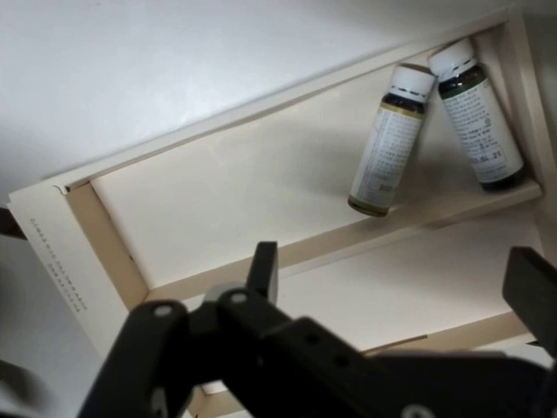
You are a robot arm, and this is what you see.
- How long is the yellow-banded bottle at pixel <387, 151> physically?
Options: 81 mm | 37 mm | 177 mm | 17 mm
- 81 mm
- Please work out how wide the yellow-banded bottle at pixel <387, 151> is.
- 24 mm
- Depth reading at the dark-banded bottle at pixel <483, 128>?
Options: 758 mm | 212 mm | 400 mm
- 212 mm
